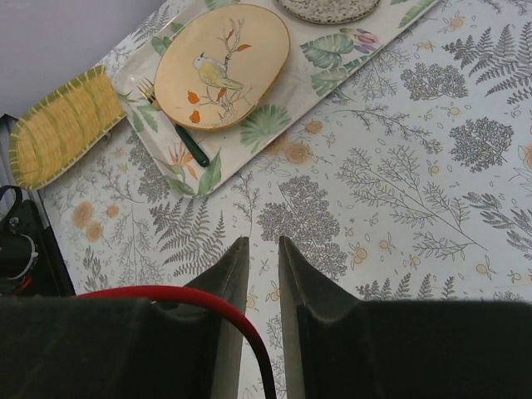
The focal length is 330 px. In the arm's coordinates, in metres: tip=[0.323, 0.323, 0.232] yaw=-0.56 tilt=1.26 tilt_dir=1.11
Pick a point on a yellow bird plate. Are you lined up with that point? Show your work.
Yellow bird plate: pixel (224, 61)
Where the gripper would land, going straight down: (328, 293)
Error right in the picture ≈ -0.119 m
Error up in the picture ≈ 0.320 m
Picture right, in the arm's axes = (cos(yaw), sin(yaw)) = (cos(-0.56), sin(-0.56)) = (0.847, -0.531)
Picture up, in the arm's axes = (-sin(yaw), cos(yaw)) = (0.531, 0.847)
Move = error right × picture right + error up × picture up = -0.119 × (0.847, -0.531) + 0.320 × (0.531, 0.847) = (0.069, 0.334) m
Target = tip + move = (0.323, 0.323) + (0.069, 0.334) = (0.392, 0.657) m
Length of the move = √(0.069² + 0.334²) = 0.341 m
Lined up (within 0.02 m)? 0.341 ≥ 0.02, so no
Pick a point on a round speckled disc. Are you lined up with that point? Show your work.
Round speckled disc: pixel (318, 12)
Where the gripper would land, going straight down: (328, 293)
Error right in the picture ≈ 0.018 m (measured in the arm's xy plane; from this camera angle, the point appears left of the landing spot)
Error up in the picture ≈ 0.367 m
Picture right, in the arm's axes = (cos(yaw), sin(yaw)) = (cos(-0.56), sin(-0.56)) = (0.847, -0.531)
Picture up, in the arm's axes = (-sin(yaw), cos(yaw)) = (0.531, 0.847)
Move = error right × picture right + error up × picture up = 0.018 × (0.847, -0.531) + 0.367 × (0.531, 0.847) = (0.210, 0.301) m
Target = tip + move = (0.323, 0.323) + (0.210, 0.301) = (0.533, 0.624) m
Length of the move = √(0.210² + 0.301²) = 0.367 m
Lined up (within 0.02 m)? 0.367 ≥ 0.02, so no
